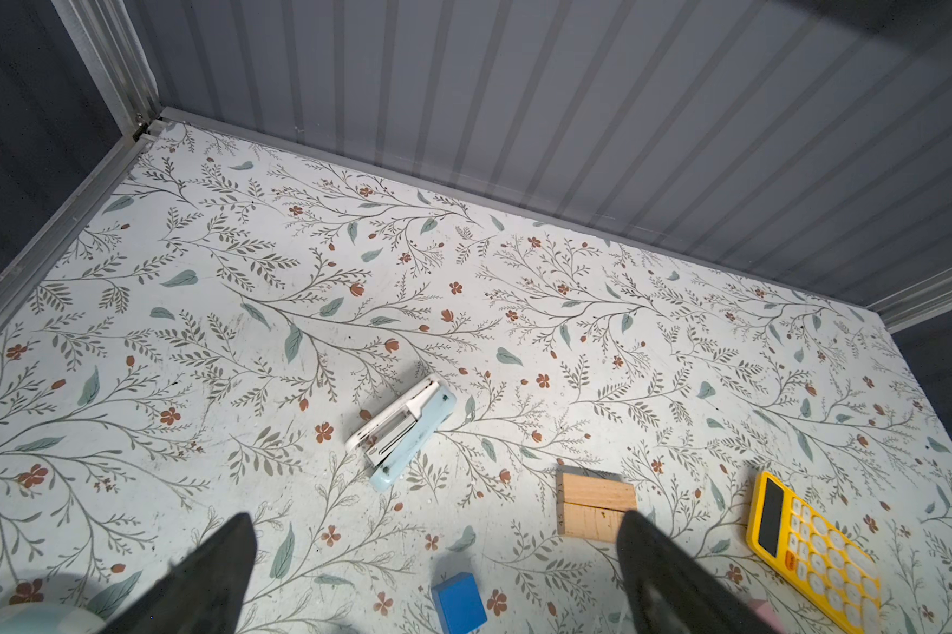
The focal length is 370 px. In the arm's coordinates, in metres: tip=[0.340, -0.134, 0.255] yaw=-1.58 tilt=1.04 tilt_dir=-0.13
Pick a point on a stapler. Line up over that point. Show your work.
Stapler: pixel (397, 431)
Spot straight below the gripper: (370, 560)
Gap right in the picture ≈ 0.015 m
Gap up in the picture ≈ 0.091 m
Picture right, in the arm's axes = (cos(yaw), sin(yaw)) = (cos(-1.58), sin(-1.58)) = (-0.009, -1.000)
Picture up, in the arm's axes = (-sin(yaw), cos(yaw)) = (1.000, -0.009)
Move = gap right × picture right + gap up × picture up = 0.015 × (-0.009, -1.000) + 0.091 × (1.000, -0.009) = (0.091, -0.016) m
New position = tip + move = (0.340, -0.134) + (0.091, -0.016) = (0.431, -0.150) m
Distance to move = √(0.091² + (-0.016)²) = 0.092 m
Already lined up (within 0.02 m)? 0.092 ≥ 0.02, so no
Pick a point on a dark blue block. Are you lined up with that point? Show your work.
Dark blue block: pixel (458, 602)
Spot straight below the gripper: (370, 560)
Gap right in the picture ≈ 0.065 m
Gap up in the picture ≈ -0.026 m
Picture right, in the arm's axes = (cos(yaw), sin(yaw)) = (cos(-1.58), sin(-1.58)) = (-0.009, -1.000)
Picture up, in the arm's axes = (-sin(yaw), cos(yaw)) = (1.000, -0.009)
Move = gap right × picture right + gap up × picture up = 0.065 × (-0.009, -1.000) + (-0.026) × (1.000, -0.009) = (-0.027, -0.065) m
New position = tip + move = (0.340, -0.134) + (-0.027, -0.065) = (0.313, -0.199) m
Distance to move = √((-0.027)² + (-0.065)²) = 0.070 m
Lined up (within 0.02 m)? 0.070 ≥ 0.02, so no
